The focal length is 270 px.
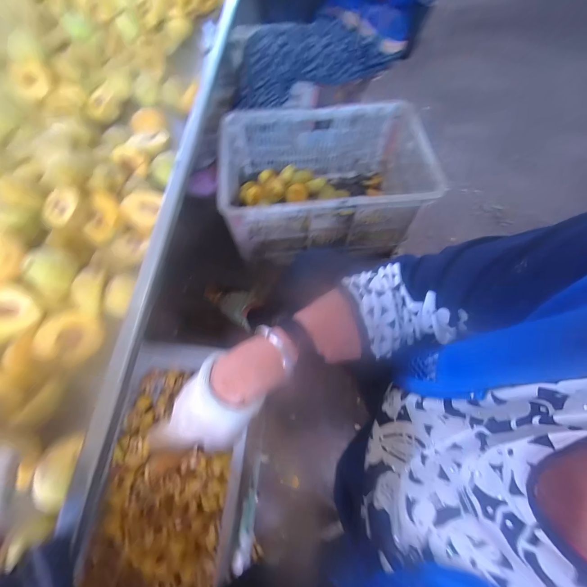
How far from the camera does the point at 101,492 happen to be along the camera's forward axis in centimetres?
57.0

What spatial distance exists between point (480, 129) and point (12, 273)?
137.1 centimetres

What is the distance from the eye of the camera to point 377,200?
0.59 meters

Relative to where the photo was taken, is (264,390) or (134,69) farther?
(134,69)

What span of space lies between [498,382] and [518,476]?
53 mm

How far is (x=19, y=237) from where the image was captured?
34.1 cm

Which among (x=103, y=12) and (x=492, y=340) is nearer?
(x=492, y=340)

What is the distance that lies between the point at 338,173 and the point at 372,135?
0.15 meters

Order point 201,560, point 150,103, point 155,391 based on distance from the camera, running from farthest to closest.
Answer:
point 155,391 > point 150,103 > point 201,560

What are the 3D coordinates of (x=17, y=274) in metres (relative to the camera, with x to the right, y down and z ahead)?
(-0.325, -0.022, 0.313)

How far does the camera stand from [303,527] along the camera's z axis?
0.57m

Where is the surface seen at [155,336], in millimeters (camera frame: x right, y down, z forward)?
(-372, 114, 713)

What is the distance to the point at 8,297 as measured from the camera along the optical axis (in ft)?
1.01

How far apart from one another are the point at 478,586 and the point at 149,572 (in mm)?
647

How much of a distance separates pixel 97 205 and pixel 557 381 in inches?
20.77

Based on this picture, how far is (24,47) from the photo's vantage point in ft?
1.72

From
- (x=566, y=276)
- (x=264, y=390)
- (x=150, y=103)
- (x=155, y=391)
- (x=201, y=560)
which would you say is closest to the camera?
(x=566, y=276)

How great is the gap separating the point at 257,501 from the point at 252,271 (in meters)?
0.61

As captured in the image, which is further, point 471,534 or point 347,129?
point 347,129

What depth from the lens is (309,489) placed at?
0.61m

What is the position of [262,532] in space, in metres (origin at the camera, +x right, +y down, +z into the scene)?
(-0.067, 0.511, 0.568)

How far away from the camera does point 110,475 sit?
1.912ft

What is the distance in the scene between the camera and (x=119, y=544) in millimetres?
537
